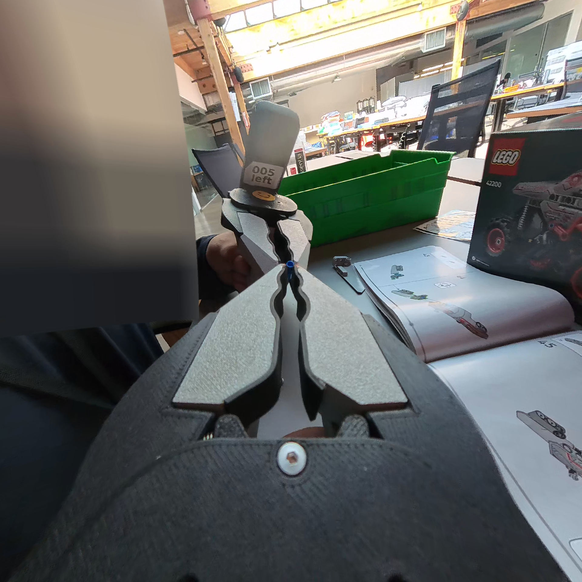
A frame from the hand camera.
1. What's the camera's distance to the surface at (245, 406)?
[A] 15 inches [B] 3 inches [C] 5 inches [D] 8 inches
B
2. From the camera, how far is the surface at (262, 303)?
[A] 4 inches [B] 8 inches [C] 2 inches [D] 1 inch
A
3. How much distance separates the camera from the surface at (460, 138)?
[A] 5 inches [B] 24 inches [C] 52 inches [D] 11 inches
C
